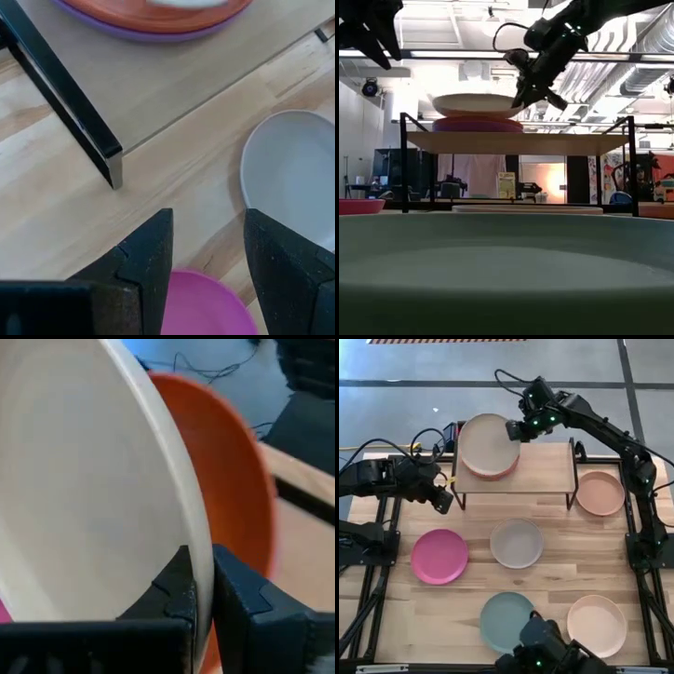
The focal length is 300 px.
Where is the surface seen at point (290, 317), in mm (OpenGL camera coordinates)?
(29, -36, -69)

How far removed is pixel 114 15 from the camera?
194 mm

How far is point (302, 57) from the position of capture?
44.2cm

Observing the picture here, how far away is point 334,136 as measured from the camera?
1.353 ft

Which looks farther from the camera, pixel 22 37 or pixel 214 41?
pixel 214 41

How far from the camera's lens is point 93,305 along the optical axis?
0.115 ft

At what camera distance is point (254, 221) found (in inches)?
3.62

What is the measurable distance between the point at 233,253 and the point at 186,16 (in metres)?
0.261

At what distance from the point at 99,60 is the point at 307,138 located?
12.31 inches

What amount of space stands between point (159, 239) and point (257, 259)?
0.032 m

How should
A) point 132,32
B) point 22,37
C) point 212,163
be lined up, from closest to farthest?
1. point 22,37
2. point 132,32
3. point 212,163

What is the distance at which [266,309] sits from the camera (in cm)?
8.3

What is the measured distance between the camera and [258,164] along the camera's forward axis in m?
0.385

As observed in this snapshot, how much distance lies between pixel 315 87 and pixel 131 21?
340mm

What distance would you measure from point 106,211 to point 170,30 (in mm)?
206

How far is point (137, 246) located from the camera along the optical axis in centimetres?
7.4

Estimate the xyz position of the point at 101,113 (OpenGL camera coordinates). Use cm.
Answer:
(-4.5, 3.6, -20.7)

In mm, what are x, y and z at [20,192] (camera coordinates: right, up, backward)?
(-153, -26, -325)

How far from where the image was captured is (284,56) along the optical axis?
43.6 cm

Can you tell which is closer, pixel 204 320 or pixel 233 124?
pixel 204 320

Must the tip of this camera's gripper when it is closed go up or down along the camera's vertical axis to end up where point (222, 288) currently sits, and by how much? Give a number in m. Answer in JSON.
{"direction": "down", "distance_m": 0.109}

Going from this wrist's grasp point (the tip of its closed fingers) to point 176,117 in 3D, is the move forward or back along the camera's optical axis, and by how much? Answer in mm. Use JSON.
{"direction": "forward", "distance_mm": 111}

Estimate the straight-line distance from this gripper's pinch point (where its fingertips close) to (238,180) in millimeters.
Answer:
277

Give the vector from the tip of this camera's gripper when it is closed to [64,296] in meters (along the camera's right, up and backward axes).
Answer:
(-0.029, 0.005, 0.073)

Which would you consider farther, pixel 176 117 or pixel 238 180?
pixel 238 180

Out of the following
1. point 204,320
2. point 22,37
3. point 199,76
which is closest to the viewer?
point 22,37

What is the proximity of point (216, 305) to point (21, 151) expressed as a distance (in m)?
0.269
